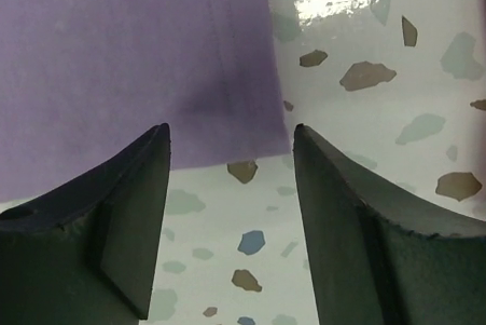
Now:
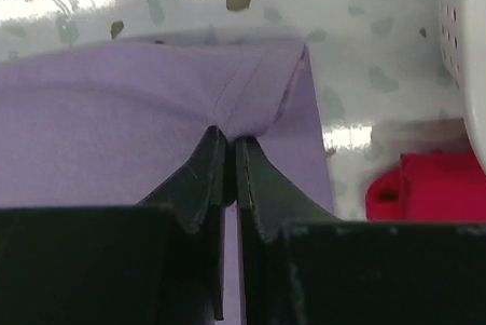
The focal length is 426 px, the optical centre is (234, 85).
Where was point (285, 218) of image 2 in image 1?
on the gripper
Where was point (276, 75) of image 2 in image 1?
out of view
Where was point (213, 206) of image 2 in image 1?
on the gripper
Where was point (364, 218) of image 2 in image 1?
on the gripper
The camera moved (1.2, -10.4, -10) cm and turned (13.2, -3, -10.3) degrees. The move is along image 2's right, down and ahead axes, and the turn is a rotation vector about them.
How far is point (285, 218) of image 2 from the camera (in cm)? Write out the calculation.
In image 1: it moves with the camera, so can't triangulate
Depth by eye: about 7.3 cm
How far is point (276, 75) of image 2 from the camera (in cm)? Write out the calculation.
In image 1: out of view, so can't triangulate
Depth by eye: about 19.0 cm
